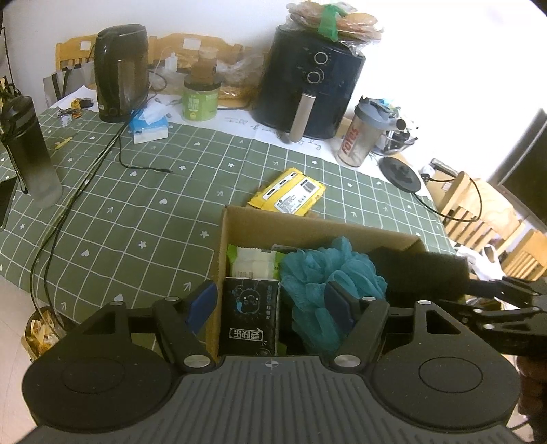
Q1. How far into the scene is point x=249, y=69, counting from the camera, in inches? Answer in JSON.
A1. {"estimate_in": 29.4}

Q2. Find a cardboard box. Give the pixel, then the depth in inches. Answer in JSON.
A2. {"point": [236, 225], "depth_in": 10.6}

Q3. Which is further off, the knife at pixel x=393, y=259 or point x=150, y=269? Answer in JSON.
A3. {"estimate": null}

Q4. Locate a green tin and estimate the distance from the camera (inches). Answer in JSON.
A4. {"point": [200, 102], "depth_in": 22.4}

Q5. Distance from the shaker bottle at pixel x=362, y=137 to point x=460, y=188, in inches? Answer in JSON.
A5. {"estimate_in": 14.7}

